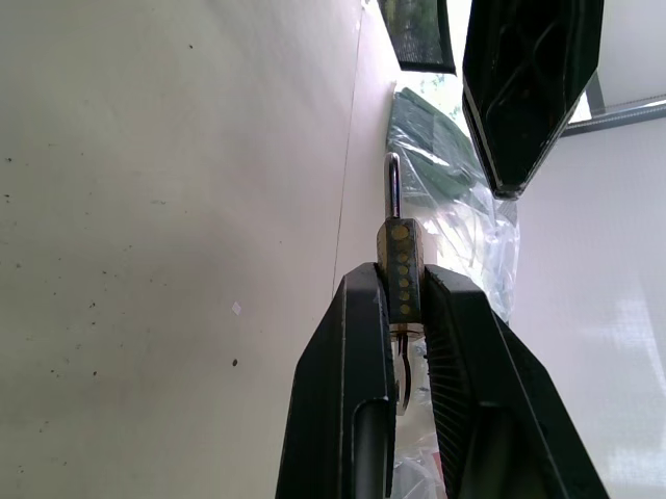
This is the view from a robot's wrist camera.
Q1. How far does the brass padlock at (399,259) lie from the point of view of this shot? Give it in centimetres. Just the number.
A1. 9.2

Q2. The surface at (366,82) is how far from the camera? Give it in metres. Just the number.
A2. 0.427

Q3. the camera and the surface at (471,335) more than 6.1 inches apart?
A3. No.

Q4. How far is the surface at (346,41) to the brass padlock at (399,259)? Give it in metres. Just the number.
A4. 0.394

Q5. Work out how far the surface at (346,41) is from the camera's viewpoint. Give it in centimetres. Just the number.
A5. 42.1

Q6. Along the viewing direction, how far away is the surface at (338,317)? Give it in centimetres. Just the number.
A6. 7.5

